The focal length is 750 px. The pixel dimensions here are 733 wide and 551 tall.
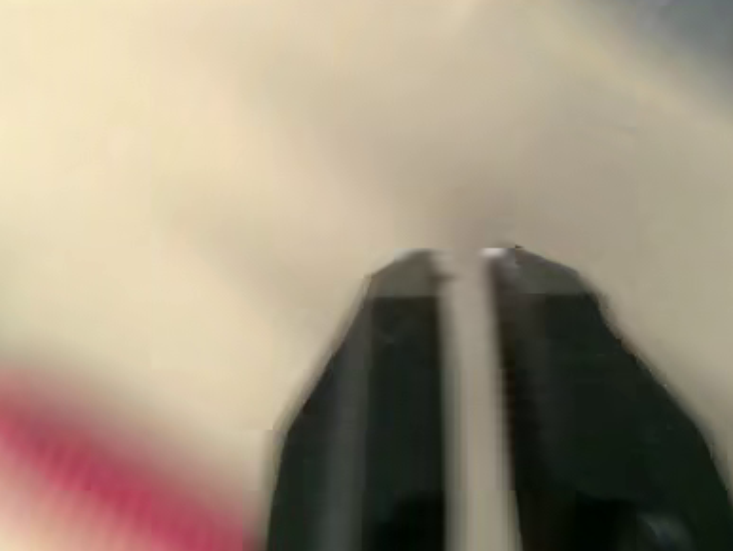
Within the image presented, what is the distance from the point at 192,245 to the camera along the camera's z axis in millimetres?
189

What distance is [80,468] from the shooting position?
0.568 feet

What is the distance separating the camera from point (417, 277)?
8.5cm

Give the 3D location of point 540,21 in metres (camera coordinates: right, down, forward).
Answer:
(0.049, -0.071, 0.201)

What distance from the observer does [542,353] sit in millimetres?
71

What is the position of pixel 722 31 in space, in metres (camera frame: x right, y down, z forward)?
(0.097, -0.067, 0.194)

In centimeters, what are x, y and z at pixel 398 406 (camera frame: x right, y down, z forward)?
(0.3, 1.1, 6.6)

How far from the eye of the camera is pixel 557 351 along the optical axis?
2.79 inches

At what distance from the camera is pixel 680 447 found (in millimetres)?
64

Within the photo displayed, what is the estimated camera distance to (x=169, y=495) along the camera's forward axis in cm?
16.9

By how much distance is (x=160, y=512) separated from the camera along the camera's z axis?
16.9 centimetres

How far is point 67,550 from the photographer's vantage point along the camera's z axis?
0.168 meters
